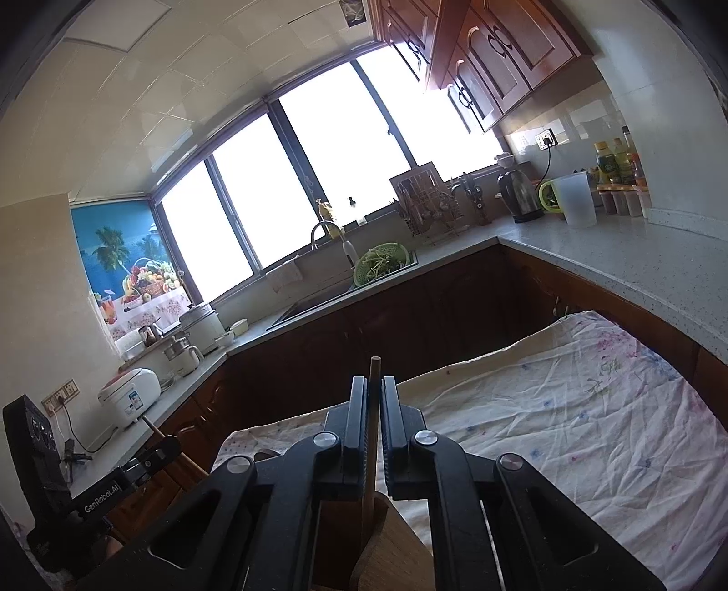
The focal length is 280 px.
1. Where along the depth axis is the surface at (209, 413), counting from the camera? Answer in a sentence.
Along the camera's viewing axis, the surface at (209, 413) is 109.5 cm out.
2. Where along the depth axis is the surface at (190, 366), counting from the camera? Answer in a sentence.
Along the camera's viewing axis, the surface at (190, 366) is 130.0 cm out.
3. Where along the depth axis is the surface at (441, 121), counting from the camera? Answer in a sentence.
Along the camera's viewing axis, the surface at (441, 121) is 149.6 cm out.
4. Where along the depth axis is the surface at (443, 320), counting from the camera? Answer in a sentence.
Along the camera's viewing axis, the surface at (443, 320) is 117.0 cm out.
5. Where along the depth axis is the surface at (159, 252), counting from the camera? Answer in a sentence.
Along the camera's viewing axis, the surface at (159, 252) is 179.9 cm out.
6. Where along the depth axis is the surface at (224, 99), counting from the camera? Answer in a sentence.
Along the camera's viewing axis, the surface at (224, 99) is 129.6 cm out.
